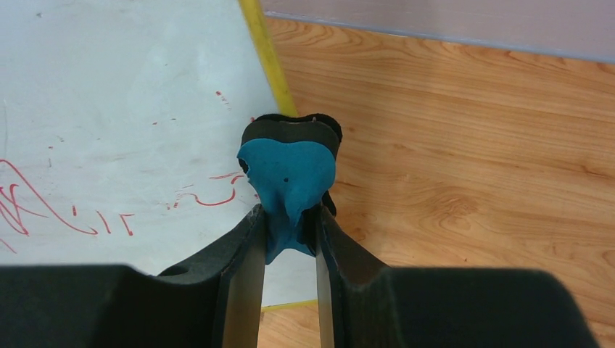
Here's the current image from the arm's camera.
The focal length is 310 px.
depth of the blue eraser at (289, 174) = 4.6 inches
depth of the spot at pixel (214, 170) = 5.7 inches
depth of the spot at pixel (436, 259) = 10.0 inches
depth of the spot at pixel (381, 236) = 10.4 inches
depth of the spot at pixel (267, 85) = 4.6 inches
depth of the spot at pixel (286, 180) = 4.8 inches
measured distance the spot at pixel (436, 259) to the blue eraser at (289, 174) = 7.5 inches
